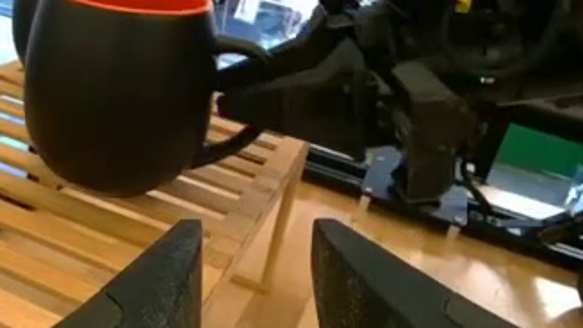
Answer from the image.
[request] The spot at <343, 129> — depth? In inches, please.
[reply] The spot at <343, 129> sits about 12.0 in away.
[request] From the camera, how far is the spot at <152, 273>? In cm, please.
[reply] Depth: 7.9 cm.
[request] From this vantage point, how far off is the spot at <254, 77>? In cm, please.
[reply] Approximately 32.0 cm.
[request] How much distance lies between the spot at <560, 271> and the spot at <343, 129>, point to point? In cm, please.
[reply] About 51.7 cm apart.
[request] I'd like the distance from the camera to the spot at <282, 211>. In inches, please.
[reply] I'd say 20.5 in.
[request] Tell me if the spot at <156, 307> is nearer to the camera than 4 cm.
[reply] no
